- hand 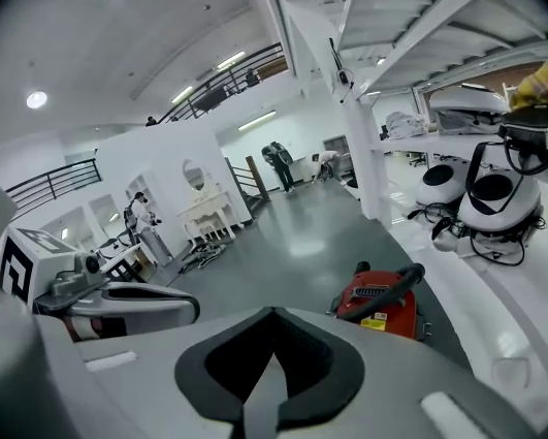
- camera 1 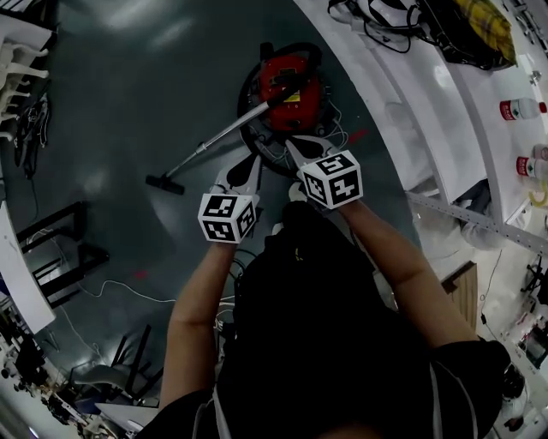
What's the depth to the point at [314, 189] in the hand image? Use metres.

Approximately 3.49 metres.

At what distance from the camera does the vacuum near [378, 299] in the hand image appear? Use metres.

I'd say 0.29 metres.

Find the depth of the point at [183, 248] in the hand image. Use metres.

Roughly 3.19 metres from the viewpoint.

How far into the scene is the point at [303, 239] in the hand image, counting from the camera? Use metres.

Roughly 1.69 metres.

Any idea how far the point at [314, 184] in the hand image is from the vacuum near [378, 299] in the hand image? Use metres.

About 3.95 metres, straight-line.

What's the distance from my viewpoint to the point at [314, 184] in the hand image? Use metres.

It's roughly 4.00 metres from the lens.

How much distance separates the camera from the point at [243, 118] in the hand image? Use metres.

Approximately 3.97 metres.

